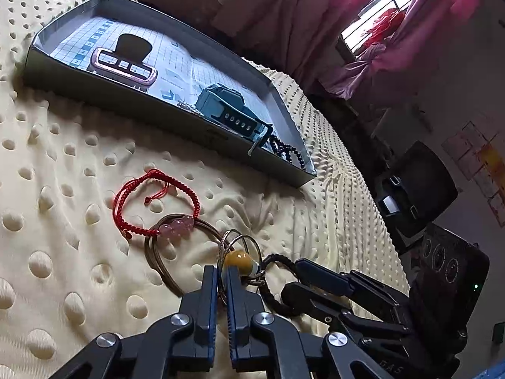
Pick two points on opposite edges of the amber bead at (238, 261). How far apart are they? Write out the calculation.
Real size: about 1.8 cm
Edge pixels: (225, 254), (252, 268)
Size in the image = sqrt((252 - 225)^2 + (268 - 254)^2) = 30 px
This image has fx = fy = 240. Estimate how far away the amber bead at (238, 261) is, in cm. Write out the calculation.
Depth = focal length * real size / size in the image = 240 * 1.8 / 30 = 14.4 cm
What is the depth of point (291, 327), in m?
0.074
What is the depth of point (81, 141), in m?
0.126
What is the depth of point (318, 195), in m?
0.332
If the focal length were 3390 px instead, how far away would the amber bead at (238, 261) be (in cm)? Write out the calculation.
Depth = focal length * real size / size in the image = 3390 * 1.8 / 30 = 203.4 cm
